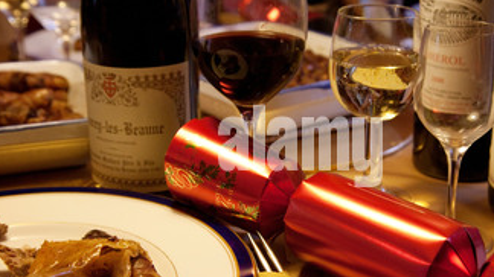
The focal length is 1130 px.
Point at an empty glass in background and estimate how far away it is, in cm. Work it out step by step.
Location: (459, 89)
Edge pixels: (449, 215), (465, 22)
Span in the image = sqrt((465 - 449)^2 + (215 - 22)^2) = 194 px
Actual span ≈ 12.7 cm
Distance from the camera = focal length * actual span / span in the image = 1130 * 12.7 / 194 = 74.0 cm
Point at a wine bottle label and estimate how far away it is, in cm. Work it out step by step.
Location: (133, 122)
Edge pixels: (122, 187), (142, 69)
Span in the image = sqrt((142 - 122)^2 + (187 - 69)^2) = 120 px
Actual span ≈ 9.0 cm
Distance from the camera = focal length * actual span / span in the image = 1130 * 9.0 / 120 = 84.8 cm
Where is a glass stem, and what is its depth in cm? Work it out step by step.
Location: (453, 178)
Edge pixels: (450, 216), (456, 148)
Span in the image = sqrt((456 - 450)^2 + (216 - 148)^2) = 68 px
Actual span ≈ 4.7 cm
Distance from the camera = focal length * actual span / span in the image = 1130 * 4.7 / 68 = 78.1 cm
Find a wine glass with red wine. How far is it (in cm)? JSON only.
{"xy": [249, 23], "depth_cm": 80.1}
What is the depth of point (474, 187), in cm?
88.2
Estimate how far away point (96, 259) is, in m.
0.685
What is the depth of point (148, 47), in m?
0.856
